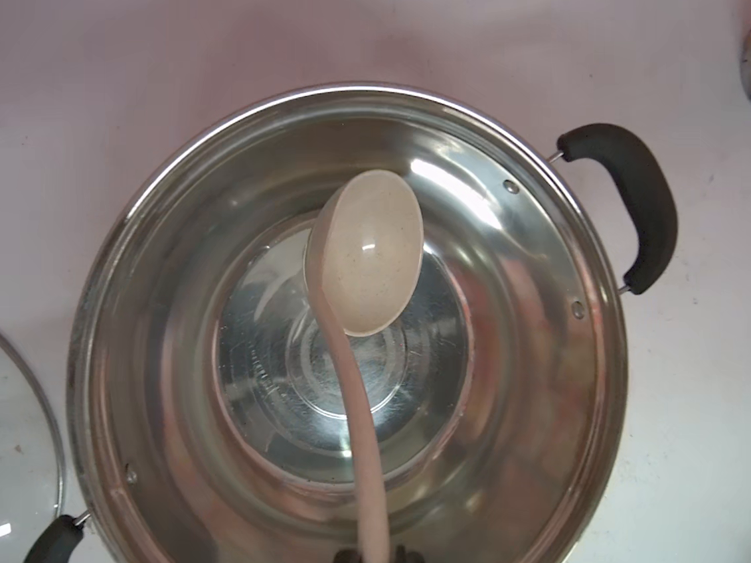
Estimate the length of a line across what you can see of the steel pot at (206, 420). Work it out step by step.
True size ≈ 26.7 cm
Edges: (70, 355), (609, 472)
Size in pixels = sqrt((609 - 70)^2 + (472 - 355)^2) = 552 px
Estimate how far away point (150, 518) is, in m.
0.209
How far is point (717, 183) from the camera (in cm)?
37.8
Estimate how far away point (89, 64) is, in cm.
27.2
